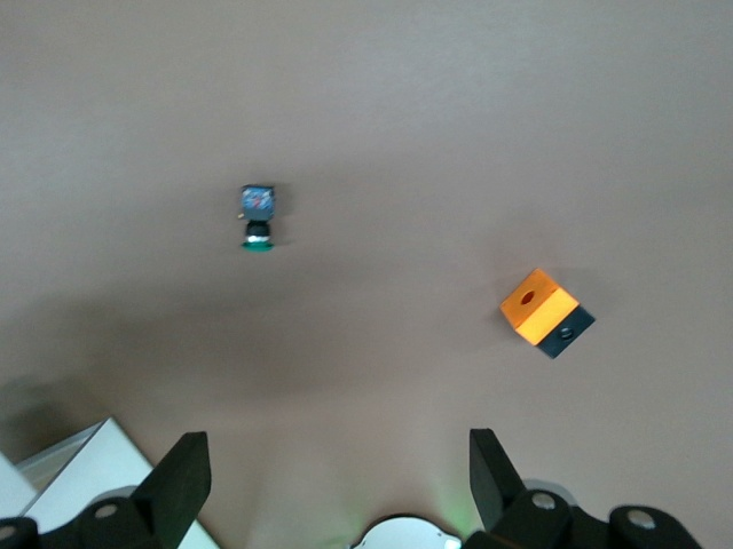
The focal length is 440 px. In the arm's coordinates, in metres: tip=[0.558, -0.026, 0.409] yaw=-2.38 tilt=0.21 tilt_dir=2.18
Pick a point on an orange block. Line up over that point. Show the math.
Orange block: at (538, 305)
Going straight down, the gripper lands at: (367, 218)
Gap right in the image ≈ 0.203 m
Gap up in the image ≈ -0.091 m
Image right, in the arm's axes = (cos(yaw), sin(yaw)) = (cos(-2.38), sin(-2.38)) = (-0.724, -0.690)
Image up, in the arm's axes = (-sin(yaw), cos(yaw)) = (0.690, -0.724)
Move = gap right * image right + gap up * image up = 0.203 * (-0.724, -0.690) + (-0.091) * (0.690, -0.724) = (-0.210, -0.074) m
New position = tip + move = (0.558, -0.026) + (-0.210, -0.074) = (0.348, -0.100) m
Length of the move = sqrt((-0.210)^2 + (-0.074)^2) = 0.223 m
Lined up already (within 0.02 m)? 0.223 >= 0.02, so no
